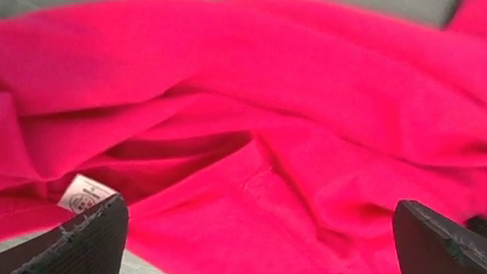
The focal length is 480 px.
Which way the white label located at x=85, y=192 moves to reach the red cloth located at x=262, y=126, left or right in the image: right.
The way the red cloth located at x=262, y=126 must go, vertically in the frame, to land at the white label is down.
